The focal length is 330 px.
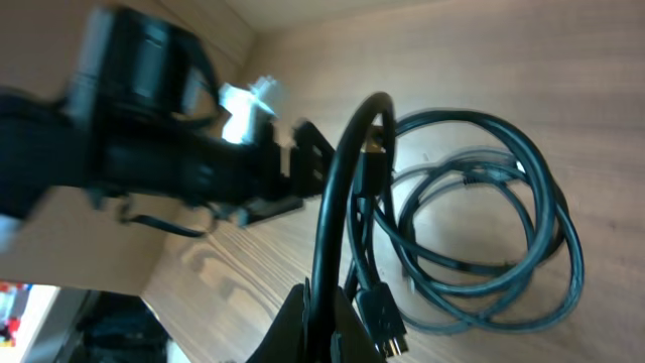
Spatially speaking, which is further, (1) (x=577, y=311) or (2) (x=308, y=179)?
(1) (x=577, y=311)

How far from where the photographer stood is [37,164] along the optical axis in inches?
7.27

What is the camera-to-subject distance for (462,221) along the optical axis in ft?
1.383

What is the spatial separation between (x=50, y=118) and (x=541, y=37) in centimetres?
54.2

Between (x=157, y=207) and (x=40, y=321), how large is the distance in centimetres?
127.5

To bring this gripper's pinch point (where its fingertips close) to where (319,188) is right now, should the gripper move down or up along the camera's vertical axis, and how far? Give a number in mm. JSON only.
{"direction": "up", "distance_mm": 29}

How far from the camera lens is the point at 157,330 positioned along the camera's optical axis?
2.023 metres

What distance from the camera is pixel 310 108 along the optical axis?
68.1 centimetres

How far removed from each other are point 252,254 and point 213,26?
0.598 meters

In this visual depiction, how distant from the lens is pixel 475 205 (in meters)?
0.418

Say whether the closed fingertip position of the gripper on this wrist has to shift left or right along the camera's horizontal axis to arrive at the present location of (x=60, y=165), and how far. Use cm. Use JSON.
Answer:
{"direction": "left", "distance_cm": 15.3}

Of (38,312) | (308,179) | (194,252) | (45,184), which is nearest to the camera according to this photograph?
(45,184)

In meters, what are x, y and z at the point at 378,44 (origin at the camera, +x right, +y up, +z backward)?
(0.113, 0.259, -0.622)

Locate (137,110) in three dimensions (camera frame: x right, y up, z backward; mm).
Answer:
(-127, 49, -227)

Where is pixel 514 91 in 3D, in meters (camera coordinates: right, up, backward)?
(0.262, 0.120, -0.435)

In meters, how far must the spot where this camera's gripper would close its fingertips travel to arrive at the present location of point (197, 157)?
0.184

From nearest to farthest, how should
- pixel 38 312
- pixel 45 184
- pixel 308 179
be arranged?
pixel 45 184, pixel 308 179, pixel 38 312

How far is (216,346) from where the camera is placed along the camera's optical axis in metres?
0.620

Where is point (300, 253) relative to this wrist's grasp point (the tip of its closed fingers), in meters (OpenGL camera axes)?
(-0.032, -0.091, -0.472)

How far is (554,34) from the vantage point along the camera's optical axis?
428 millimetres

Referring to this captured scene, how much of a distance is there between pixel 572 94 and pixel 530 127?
0.058 metres

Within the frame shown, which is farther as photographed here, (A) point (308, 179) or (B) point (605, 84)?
(B) point (605, 84)

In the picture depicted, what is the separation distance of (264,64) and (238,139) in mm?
640

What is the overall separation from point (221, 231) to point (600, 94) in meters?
0.682

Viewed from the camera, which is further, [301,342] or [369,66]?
[369,66]

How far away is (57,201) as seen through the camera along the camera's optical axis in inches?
27.04

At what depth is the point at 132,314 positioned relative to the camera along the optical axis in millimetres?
1968
